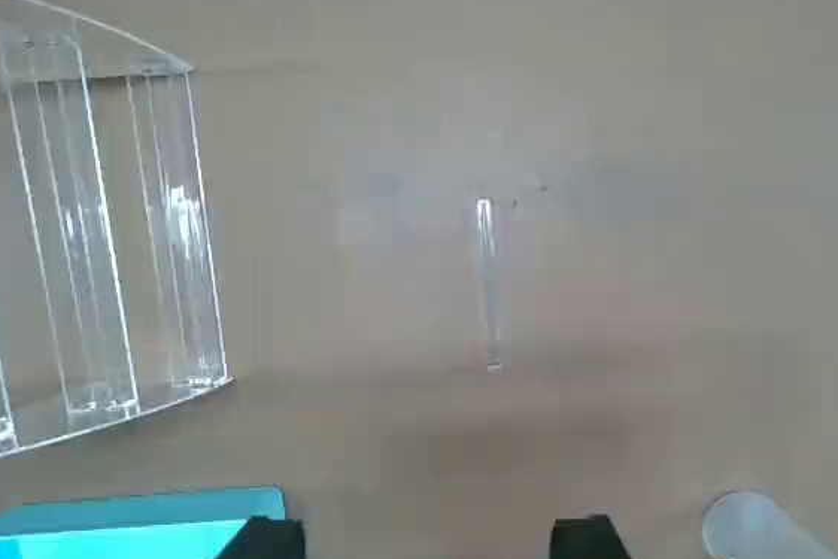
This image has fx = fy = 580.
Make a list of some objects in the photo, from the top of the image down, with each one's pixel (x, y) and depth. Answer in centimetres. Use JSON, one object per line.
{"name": "clear plastic tube", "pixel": [48, 97], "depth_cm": 56.4}
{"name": "clear plastic tube", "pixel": [160, 105], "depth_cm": 56.5}
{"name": "clear plastic tube", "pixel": [489, 272], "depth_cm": 59.1}

